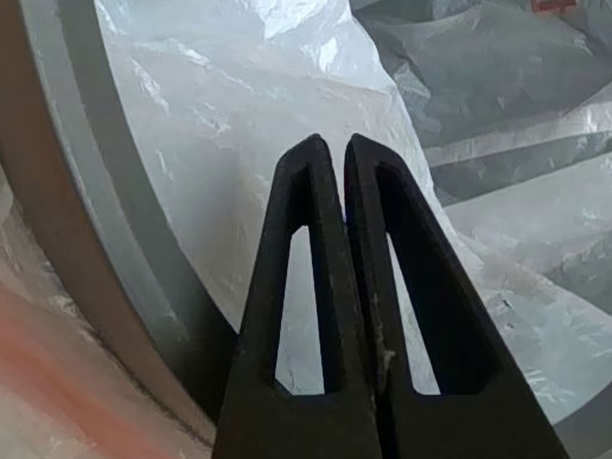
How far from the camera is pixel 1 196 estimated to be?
0.109 metres

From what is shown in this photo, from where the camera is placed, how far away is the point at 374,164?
4.53 inches

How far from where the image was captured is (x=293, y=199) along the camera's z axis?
4.58 inches

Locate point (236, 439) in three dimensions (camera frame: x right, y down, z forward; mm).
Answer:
(-7, 21, 79)

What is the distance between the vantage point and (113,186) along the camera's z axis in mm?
106

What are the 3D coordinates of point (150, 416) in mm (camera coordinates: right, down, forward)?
(-25, 30, 123)

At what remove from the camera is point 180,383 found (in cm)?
10.7

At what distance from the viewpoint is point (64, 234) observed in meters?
0.107

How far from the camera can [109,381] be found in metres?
0.120

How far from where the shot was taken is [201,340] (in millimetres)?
109

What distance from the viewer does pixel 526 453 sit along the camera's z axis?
0.077 metres

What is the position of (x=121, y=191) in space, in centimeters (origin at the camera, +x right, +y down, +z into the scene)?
(-2.6, -0.5, 10.6)
